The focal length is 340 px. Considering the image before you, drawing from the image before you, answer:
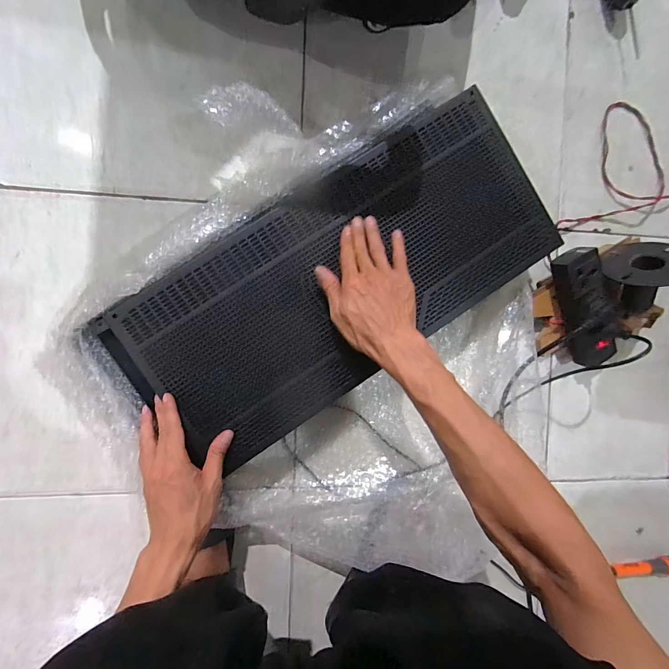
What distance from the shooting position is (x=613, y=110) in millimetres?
515

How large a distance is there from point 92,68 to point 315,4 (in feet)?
0.997

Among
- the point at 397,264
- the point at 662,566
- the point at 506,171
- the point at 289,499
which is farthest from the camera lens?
the point at 662,566

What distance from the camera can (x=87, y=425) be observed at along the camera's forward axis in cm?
44.7

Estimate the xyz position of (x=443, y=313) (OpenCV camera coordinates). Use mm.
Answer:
(138, -26, 430)

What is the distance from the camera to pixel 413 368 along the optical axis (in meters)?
0.341

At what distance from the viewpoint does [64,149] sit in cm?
44.0

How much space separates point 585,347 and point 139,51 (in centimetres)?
74.1

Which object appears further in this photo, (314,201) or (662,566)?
(662,566)

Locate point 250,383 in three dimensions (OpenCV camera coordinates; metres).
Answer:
(-0.103, 0.059, 0.412)

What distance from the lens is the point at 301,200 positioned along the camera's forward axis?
1.357ft

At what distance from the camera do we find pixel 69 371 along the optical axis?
40.0 cm

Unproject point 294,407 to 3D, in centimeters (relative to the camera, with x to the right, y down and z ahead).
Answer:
(-4.9, 9.0, 41.6)

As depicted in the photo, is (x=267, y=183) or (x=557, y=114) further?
(x=557, y=114)

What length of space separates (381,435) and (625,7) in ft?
2.362

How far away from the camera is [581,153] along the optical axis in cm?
52.1

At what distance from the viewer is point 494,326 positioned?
495mm

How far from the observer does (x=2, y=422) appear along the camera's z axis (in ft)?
1.426

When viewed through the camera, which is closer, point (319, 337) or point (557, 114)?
point (319, 337)

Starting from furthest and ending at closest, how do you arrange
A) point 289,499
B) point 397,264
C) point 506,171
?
point 289,499, point 506,171, point 397,264

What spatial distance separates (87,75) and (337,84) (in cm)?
32.6

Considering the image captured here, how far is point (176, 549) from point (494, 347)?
46.2cm

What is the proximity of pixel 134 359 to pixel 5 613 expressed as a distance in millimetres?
388
